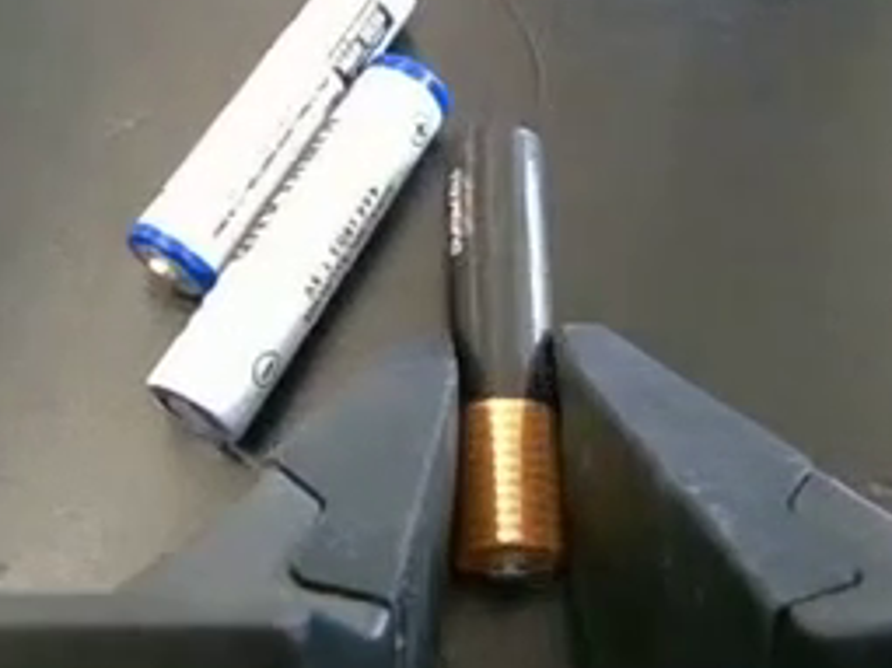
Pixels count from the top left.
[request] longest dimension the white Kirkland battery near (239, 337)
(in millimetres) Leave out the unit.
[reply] 37
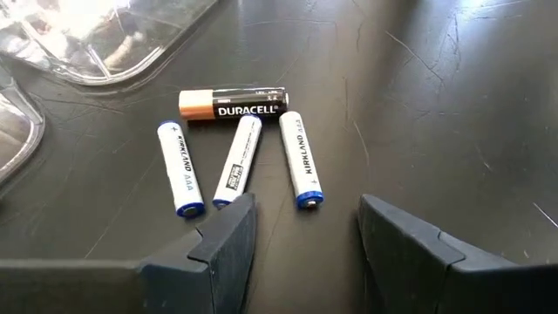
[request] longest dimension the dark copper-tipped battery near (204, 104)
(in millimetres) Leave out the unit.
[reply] 48
